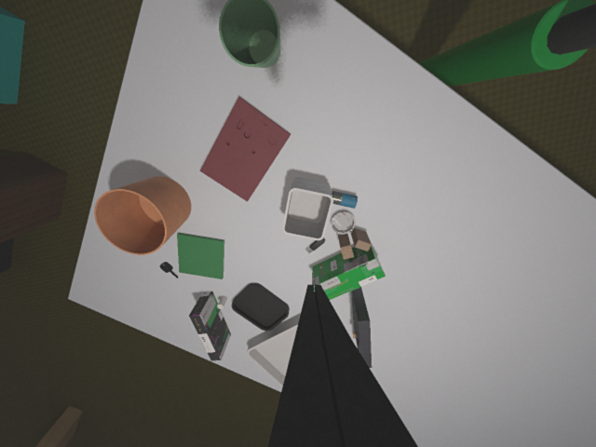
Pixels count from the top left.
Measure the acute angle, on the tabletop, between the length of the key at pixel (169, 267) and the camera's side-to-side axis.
~54 deg
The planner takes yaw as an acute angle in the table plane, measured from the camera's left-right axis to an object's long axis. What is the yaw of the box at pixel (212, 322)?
~78 deg
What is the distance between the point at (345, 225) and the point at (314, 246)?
~8cm
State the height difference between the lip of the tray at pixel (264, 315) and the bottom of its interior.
~1cm
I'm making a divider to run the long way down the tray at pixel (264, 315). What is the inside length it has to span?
~12cm
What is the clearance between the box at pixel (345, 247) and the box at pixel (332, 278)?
~1cm
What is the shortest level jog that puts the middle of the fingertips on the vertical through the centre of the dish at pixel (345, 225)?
~14cm
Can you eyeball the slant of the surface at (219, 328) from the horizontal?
~90 deg
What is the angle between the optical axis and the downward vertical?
~25 deg
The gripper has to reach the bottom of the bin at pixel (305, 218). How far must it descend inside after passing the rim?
~7cm
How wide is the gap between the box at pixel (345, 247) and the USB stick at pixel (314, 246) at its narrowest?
~3cm
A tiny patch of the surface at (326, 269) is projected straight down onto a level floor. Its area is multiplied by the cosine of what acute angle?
~90 deg
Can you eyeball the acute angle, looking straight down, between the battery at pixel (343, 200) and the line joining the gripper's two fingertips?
~11 deg
